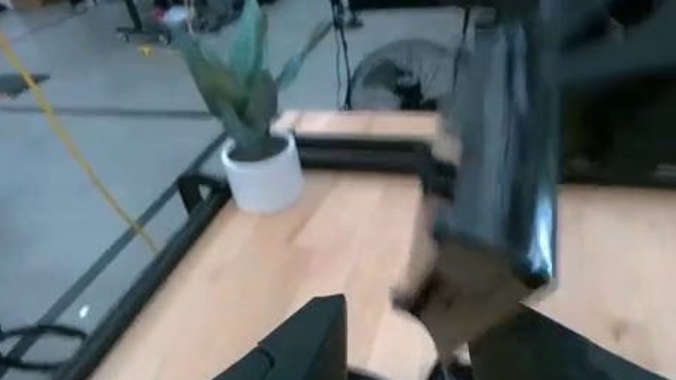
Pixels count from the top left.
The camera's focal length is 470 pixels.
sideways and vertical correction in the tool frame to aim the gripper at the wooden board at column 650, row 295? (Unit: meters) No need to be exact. 0.27 meters to the right, then 0.17 meters down.
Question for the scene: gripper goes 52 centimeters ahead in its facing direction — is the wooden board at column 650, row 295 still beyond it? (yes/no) No.
